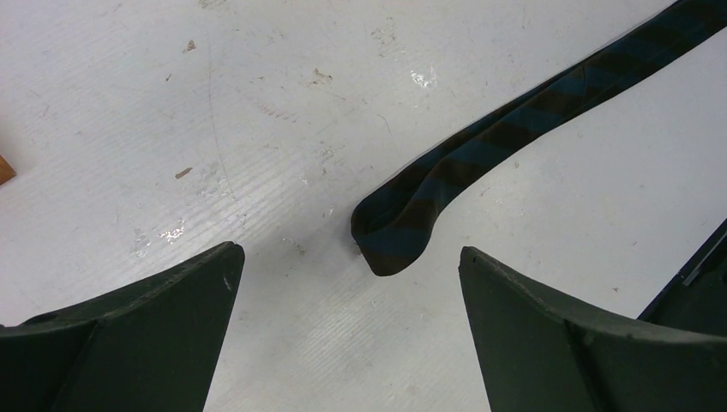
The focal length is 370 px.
Point (617, 99) further away than point (121, 292)?
Answer:
yes
Need depth of point (369, 386) from the camera. [centimetres]
Answer:
The depth is 28.5 centimetres.
Find the depth of point (670, 87). [centimetres]
Answer:
It's roughly 38.3 centimetres from the lens.
What depth does the camera see point (39, 162) at in centimetres?
Answer:
I'd say 24.0 centimetres.
What's the distance between point (670, 87) and point (369, 386) in centimetres?
Answer:
Best guess: 42.4 centimetres.
Which is the more faraway one, point (150, 360) or point (160, 233)?
Answer:
I think point (160, 233).
